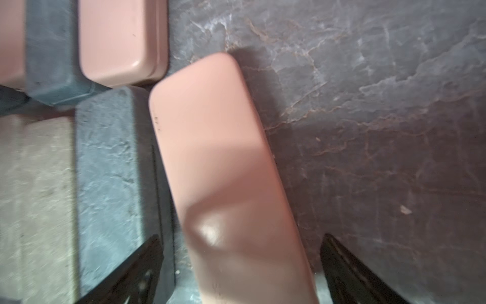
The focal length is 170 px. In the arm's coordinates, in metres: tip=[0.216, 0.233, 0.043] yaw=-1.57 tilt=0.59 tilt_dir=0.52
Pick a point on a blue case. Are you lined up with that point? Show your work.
Blue case: pixel (113, 171)
Spot straight below the gripper: (243, 242)
Error right in the image ~ -0.098 m
Error up in the image ~ 0.036 m
Image right, in the arm's axes = (cos(yaw), sin(yaw)) = (cos(-1.57), sin(-1.57)) = (0.001, -1.000)
Image up, in the arm's axes = (-sin(yaw), cos(yaw)) = (1.000, 0.001)
Move = error right * image right + error up * image up = -0.098 * (0.001, -1.000) + 0.036 * (1.000, 0.001) = (0.036, 0.098) m
Goal = tip + move = (0.216, 0.233) + (0.036, 0.098) = (0.252, 0.331) m
Distance to move = sqrt(0.036**2 + 0.098**2) = 0.104 m
Lined up (within 0.02 m)? 0.104 >= 0.02, so no
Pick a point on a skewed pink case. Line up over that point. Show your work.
Skewed pink case: pixel (216, 147)
Spot straight below the gripper: (243, 242)
Error right in the image ~ -0.020 m
Error up in the image ~ 0.052 m
Image right, in the arm's axes = (cos(yaw), sin(yaw)) = (cos(-1.57), sin(-1.57)) = (0.001, -1.000)
Image up, in the arm's axes = (-sin(yaw), cos(yaw)) = (1.000, 0.001)
Move = error right * image right + error up * image up = -0.020 * (0.001, -1.000) + 0.052 * (1.000, 0.001) = (0.052, 0.020) m
Goal = tip + move = (0.216, 0.233) + (0.052, 0.020) = (0.268, 0.253) m
Distance to move = sqrt(0.052**2 + 0.020**2) = 0.056 m
Already lined up (within 0.02 m)? 0.056 >= 0.02, so no
